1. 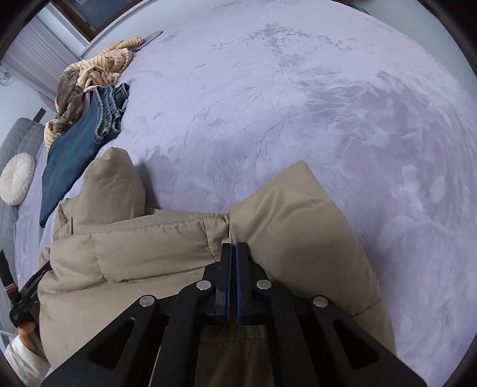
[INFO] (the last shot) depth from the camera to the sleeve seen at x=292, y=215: 10 centimeters
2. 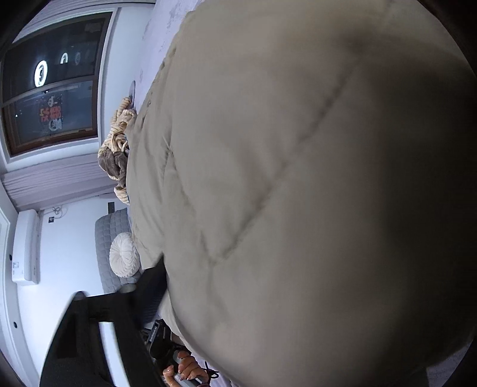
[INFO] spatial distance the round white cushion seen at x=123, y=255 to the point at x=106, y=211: 99 centimeters
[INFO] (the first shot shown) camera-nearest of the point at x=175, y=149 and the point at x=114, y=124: The point at x=175, y=149
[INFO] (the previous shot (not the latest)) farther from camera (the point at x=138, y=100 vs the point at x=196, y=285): The point at x=138, y=100
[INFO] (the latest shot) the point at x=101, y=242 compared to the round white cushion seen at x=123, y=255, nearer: The round white cushion seen at x=123, y=255
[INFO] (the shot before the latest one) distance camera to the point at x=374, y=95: 12 centimeters
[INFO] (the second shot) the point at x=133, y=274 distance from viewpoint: 119 centimeters
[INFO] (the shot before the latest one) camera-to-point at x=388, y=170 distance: 10 centimeters
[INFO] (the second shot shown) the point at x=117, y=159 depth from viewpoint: 65 centimeters
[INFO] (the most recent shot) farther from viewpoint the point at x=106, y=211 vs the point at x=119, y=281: The point at x=106, y=211
